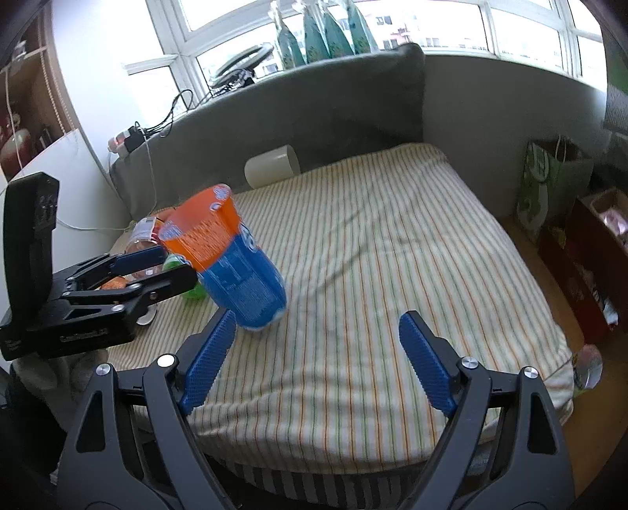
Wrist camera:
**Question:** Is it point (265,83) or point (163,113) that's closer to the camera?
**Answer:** Point (265,83).

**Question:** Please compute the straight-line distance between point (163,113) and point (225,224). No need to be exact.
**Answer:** 47in.

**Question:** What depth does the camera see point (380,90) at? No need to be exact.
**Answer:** 14in.

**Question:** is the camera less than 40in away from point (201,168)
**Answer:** Yes.

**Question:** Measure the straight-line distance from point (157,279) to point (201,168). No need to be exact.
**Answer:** 17in.

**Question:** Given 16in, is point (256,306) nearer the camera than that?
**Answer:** Yes.

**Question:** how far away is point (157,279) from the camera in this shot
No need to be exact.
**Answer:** 5in.

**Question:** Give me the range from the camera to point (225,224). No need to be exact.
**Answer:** 6in.

